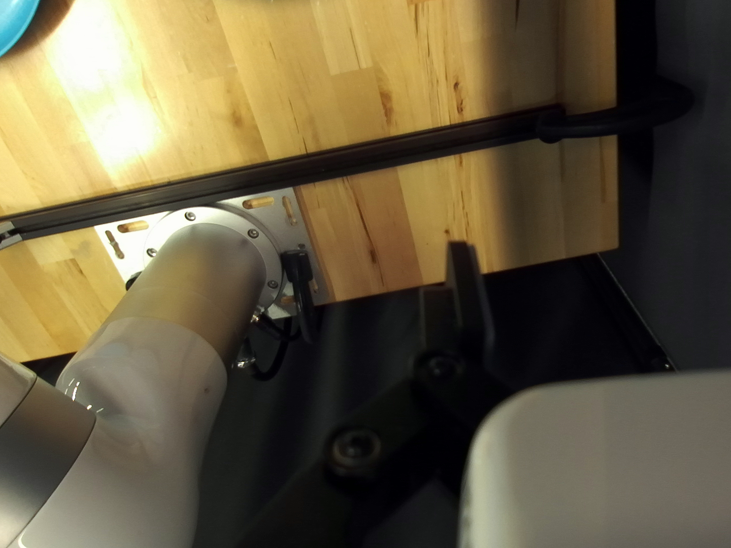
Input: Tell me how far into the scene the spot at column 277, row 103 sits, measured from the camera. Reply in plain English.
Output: The spot at column 277, row 103 sits about 0.446 meters away.
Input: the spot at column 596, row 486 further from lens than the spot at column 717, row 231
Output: No.
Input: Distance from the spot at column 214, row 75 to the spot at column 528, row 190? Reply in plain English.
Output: ~0.280 meters
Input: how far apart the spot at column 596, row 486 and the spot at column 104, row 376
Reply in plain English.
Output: Around 0.340 meters, point to point.
